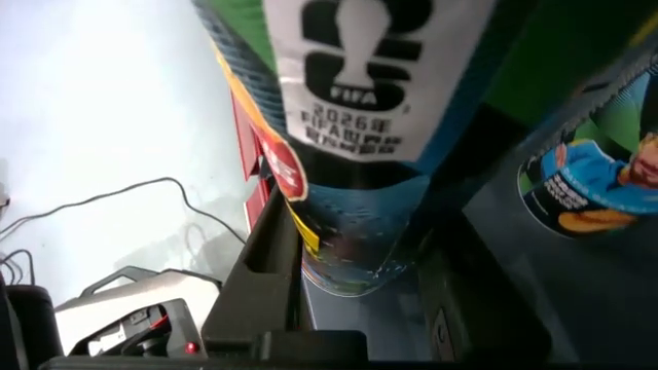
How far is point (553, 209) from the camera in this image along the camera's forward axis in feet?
0.656

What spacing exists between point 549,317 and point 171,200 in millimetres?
1180

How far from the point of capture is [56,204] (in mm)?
1227

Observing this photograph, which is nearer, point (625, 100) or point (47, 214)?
point (625, 100)

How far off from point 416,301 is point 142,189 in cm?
122.2

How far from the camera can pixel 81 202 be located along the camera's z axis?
3.973 ft

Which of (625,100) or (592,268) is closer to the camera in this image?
(625,100)

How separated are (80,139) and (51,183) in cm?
19.4

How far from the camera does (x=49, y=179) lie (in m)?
1.270

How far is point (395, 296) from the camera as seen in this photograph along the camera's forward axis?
0.197 metres

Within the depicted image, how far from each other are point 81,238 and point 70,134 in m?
0.467

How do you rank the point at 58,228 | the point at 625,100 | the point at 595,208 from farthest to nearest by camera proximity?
1. the point at 58,228
2. the point at 595,208
3. the point at 625,100

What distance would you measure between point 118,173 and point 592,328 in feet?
4.571

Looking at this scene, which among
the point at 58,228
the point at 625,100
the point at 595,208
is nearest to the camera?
the point at 625,100

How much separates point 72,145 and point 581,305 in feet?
5.333

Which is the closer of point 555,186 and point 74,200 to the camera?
point 555,186

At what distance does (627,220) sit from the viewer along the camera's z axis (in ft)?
0.585

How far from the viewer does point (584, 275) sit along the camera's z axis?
0.199m

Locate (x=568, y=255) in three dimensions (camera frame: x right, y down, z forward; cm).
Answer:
(14.3, 3.8, 20.5)

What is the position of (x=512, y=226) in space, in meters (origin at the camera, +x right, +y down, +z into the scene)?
(0.114, 0.022, 0.213)

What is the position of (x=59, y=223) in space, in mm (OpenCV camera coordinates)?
(-960, 111, 1196)

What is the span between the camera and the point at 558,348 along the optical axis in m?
0.185

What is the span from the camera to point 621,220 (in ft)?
0.587
